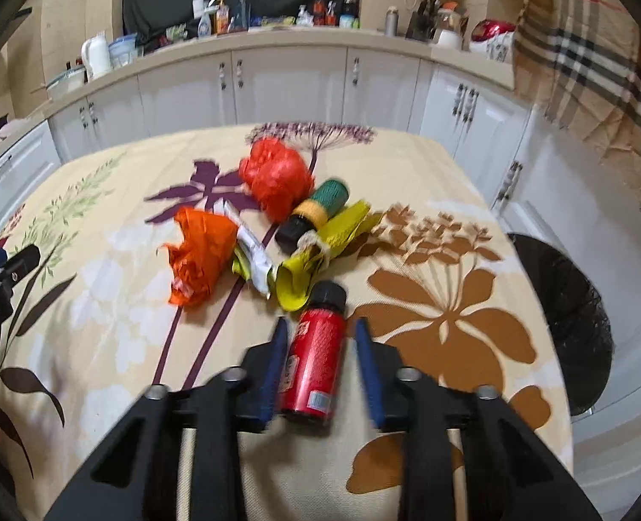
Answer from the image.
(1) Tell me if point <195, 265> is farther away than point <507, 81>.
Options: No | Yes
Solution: No
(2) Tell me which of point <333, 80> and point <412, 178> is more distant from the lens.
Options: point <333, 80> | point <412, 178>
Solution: point <333, 80>
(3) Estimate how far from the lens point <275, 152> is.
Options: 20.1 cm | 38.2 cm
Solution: 20.1 cm
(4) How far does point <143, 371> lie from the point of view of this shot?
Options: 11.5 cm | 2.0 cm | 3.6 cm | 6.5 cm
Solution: 11.5 cm
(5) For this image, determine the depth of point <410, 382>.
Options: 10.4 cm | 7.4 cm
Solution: 7.4 cm
